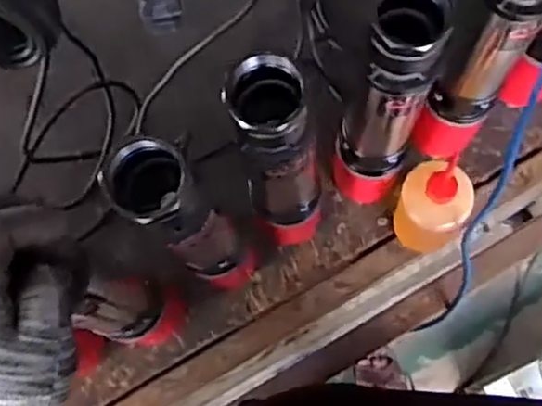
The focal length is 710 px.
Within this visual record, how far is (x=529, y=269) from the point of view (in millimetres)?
1603

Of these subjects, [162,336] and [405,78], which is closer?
[405,78]

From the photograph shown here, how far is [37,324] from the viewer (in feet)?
1.28

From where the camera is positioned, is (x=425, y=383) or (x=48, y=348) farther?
(x=425, y=383)

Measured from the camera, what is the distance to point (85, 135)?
87.8 cm

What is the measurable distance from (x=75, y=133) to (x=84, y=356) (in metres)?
0.27

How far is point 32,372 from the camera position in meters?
0.39

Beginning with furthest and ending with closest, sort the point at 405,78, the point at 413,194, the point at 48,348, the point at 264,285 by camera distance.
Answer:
1. the point at 264,285
2. the point at 413,194
3. the point at 405,78
4. the point at 48,348

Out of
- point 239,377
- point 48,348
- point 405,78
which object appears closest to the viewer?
point 48,348

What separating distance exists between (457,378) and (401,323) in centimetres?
82.5

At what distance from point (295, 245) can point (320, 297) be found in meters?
0.07

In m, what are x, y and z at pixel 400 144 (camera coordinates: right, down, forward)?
(0.128, -0.058, 0.697)

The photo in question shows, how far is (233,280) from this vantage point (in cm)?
83.4

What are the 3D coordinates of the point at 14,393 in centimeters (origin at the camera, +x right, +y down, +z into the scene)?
(-14.1, 10.5, 39.5)

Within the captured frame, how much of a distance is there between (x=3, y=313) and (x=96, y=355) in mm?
496

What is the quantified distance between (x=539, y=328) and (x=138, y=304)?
122.5cm

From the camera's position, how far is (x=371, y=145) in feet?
2.30

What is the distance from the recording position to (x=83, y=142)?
87.7cm

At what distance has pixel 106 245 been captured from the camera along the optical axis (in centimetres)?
76.9

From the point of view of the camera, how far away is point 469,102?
71.0 cm

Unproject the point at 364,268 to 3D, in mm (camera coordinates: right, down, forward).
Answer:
(113, 79, 857)

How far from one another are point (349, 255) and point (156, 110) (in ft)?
0.99
